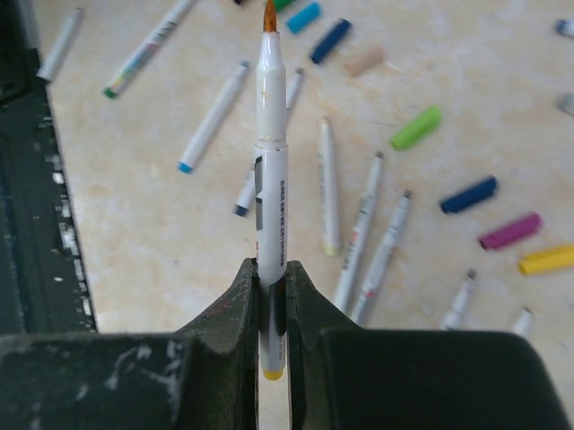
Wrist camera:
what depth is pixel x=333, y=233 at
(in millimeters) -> 268
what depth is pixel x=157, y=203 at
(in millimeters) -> 309
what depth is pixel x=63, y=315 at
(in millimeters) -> 308
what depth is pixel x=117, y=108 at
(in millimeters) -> 330
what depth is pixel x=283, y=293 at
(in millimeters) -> 104
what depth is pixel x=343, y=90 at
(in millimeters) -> 291
